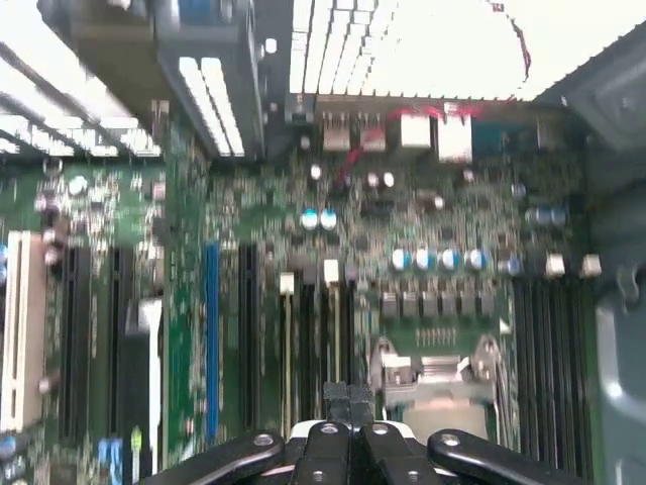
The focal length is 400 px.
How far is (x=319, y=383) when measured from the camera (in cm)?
19.8

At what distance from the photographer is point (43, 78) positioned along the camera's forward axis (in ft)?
0.395

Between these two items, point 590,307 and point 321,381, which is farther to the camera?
point 590,307

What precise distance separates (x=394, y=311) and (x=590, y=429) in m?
0.125

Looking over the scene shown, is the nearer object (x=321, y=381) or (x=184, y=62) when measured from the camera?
(x=184, y=62)

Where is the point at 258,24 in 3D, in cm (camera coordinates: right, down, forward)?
(-1.9, -7.0, 12.4)

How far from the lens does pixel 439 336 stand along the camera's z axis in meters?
0.208

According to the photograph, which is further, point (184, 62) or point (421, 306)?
point (421, 306)

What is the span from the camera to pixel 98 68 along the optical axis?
11.0 centimetres

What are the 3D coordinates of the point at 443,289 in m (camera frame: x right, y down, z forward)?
(0.064, 0.021, 0.209)

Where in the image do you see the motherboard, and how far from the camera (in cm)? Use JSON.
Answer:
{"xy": [425, 223], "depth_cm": 21.2}

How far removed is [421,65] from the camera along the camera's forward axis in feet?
0.497

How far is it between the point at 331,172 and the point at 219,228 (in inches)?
2.52

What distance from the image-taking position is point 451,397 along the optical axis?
200 millimetres

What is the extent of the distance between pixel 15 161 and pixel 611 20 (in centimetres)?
25.3

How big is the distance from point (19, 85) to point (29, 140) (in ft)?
0.188

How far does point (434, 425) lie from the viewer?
7.78 inches

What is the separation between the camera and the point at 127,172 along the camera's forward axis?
0.199 m
